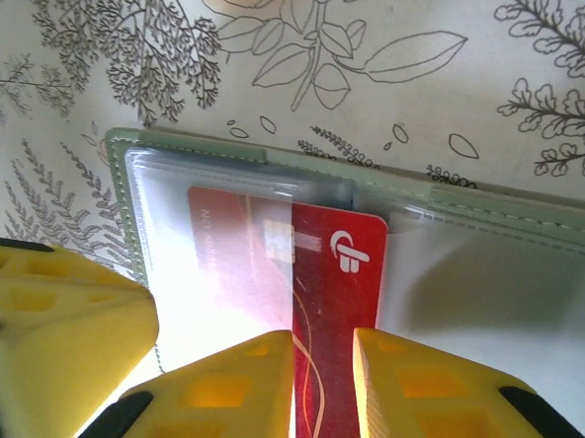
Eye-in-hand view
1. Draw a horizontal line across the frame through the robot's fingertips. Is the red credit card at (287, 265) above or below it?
Above.
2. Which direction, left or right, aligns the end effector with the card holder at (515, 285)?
Right.
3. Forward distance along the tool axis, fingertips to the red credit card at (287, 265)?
~0.011 metres.
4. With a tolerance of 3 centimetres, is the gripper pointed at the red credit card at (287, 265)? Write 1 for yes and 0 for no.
1
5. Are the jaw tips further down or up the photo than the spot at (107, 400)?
Up.
